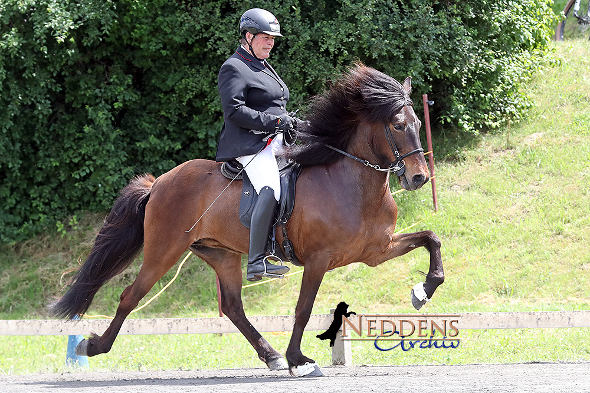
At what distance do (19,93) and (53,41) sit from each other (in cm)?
122

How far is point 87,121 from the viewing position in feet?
85.2

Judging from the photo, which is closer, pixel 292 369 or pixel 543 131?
pixel 292 369

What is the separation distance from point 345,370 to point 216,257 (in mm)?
1818

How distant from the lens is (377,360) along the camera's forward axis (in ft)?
45.5

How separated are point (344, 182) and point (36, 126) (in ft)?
49.8

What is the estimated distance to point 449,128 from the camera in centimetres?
2678

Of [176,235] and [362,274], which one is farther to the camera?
[362,274]

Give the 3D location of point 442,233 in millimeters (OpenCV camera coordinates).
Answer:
(2390, 601, 20812)

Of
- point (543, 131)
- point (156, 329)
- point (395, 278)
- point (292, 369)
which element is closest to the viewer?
point (292, 369)

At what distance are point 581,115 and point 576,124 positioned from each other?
61 centimetres

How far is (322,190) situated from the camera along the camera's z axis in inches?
433

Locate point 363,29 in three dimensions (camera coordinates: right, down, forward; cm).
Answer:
(125, -308, 2362)

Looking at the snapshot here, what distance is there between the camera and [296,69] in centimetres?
2405

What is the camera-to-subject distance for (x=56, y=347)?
60.0ft

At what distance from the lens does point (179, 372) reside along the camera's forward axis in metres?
13.1

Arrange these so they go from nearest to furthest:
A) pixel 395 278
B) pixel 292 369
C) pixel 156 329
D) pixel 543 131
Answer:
pixel 292 369 → pixel 156 329 → pixel 395 278 → pixel 543 131

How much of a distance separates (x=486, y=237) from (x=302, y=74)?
5947 millimetres

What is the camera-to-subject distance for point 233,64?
1113 cm

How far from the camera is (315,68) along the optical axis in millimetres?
23891

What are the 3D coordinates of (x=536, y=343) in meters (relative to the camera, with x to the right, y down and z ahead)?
(2.58, 1.58, 13.80)

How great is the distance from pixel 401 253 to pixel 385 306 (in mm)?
7496

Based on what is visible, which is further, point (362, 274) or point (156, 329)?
point (362, 274)
